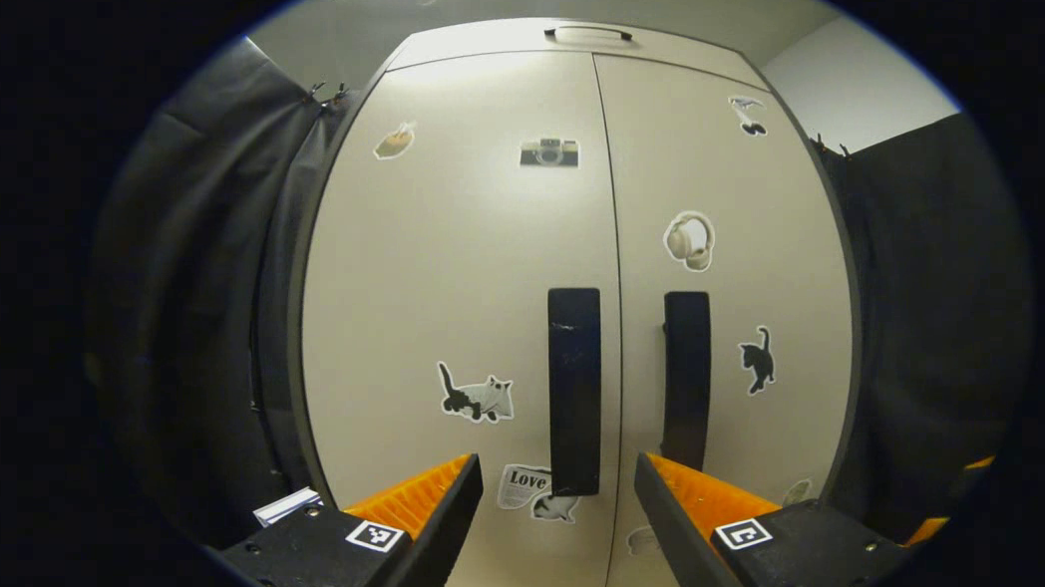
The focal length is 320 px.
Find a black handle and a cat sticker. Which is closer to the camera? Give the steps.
Black handle: at (570, 301), depth ≈ 16.9 cm
Cat sticker: at (477, 401), depth ≈ 19.4 cm
Comparison: 16.9 < 19.4
Answer: black handle
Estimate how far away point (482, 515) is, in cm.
18.7
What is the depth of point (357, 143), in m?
0.205
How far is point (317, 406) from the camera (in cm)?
18.4
